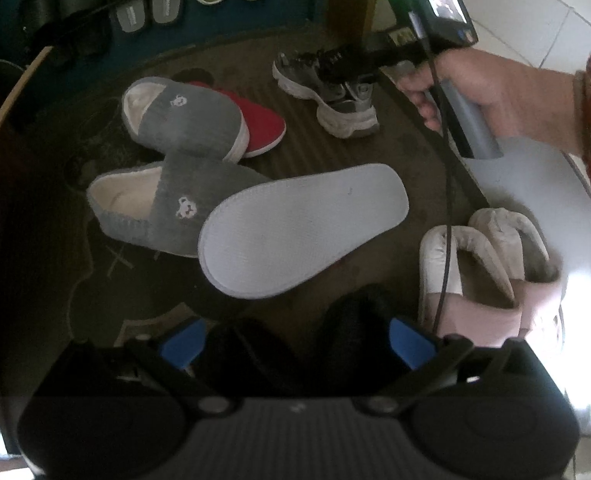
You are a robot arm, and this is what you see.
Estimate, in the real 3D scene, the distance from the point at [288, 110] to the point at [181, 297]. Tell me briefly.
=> Close to 339 mm.
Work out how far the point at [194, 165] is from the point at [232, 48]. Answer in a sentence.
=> That's roughly 468 mm.
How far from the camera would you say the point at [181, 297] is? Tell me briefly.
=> Maybe 313 mm.
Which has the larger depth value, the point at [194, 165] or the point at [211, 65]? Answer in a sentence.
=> The point at [211, 65] is more distant.
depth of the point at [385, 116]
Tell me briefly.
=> Somewhere near 455 mm.
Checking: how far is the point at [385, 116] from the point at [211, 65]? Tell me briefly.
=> Approximately 389 mm.
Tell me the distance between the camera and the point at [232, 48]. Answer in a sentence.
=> Its depth is about 566 mm.
